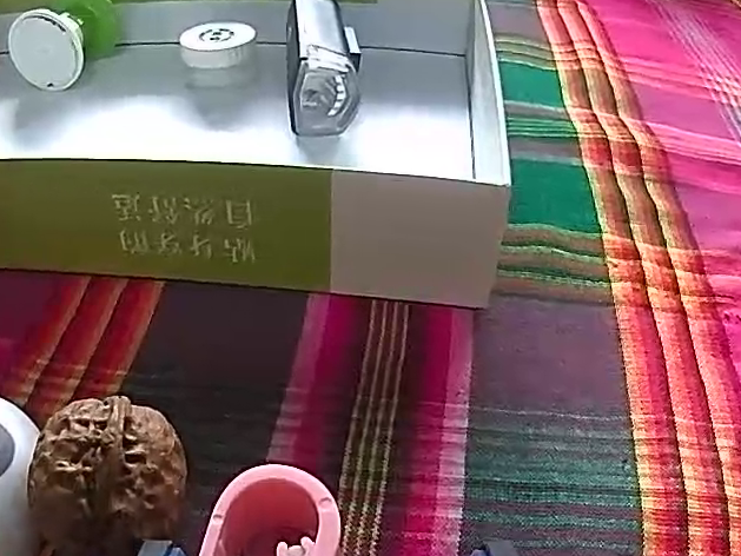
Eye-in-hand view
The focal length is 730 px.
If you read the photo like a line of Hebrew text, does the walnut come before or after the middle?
after

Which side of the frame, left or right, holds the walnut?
left

